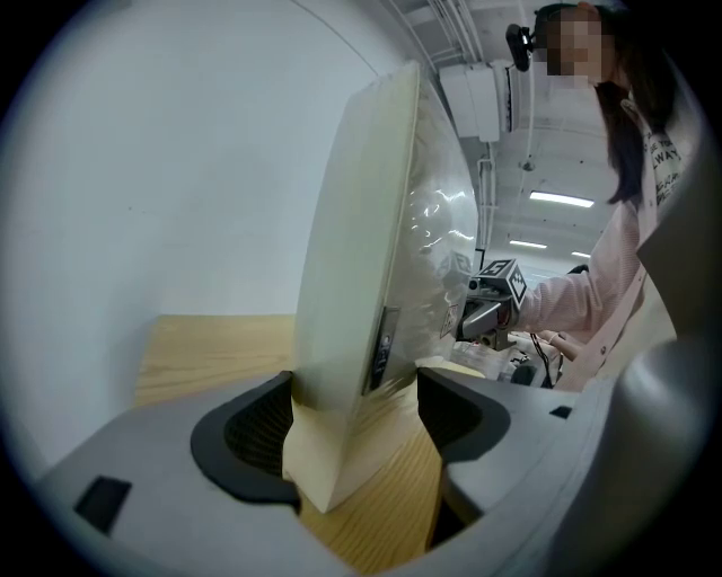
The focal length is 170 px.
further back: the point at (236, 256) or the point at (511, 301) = The point at (236, 256).
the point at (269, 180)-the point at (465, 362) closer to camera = The point at (269, 180).
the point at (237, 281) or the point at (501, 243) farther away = The point at (501, 243).
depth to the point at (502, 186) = 2.677 m.
